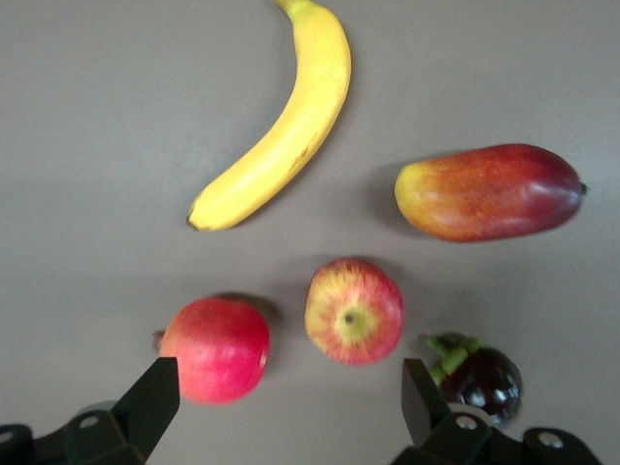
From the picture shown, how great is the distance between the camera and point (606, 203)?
0.285 metres

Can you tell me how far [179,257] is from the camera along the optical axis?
317 mm

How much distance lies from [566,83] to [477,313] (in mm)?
185

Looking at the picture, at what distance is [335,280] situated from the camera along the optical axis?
25.2 centimetres

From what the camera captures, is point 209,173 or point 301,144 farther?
point 209,173

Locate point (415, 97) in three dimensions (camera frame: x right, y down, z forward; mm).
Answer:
(80, -102, 287)

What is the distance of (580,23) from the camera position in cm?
27.2

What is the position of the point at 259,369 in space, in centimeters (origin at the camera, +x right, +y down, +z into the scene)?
(-3.6, 9.8, 27.2)

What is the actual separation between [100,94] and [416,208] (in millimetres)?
263

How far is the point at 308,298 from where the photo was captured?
0.861 ft

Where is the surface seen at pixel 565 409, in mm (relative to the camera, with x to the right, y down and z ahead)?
(211, 146, 308)

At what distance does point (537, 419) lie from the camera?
31.1 cm

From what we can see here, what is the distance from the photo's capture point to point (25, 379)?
34.3 centimetres

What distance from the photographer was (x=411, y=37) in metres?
0.282

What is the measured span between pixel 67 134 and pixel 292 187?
19.1 centimetres

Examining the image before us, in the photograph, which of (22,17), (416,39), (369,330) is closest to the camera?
(369,330)

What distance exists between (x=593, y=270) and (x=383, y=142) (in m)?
0.193

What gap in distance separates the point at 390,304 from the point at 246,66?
0.208 meters

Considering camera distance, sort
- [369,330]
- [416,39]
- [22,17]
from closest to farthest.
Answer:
[369,330], [416,39], [22,17]

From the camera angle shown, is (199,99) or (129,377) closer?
(199,99)

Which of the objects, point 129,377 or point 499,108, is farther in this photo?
point 129,377

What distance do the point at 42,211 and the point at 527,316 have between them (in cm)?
41.0

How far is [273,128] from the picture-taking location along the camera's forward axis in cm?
26.7
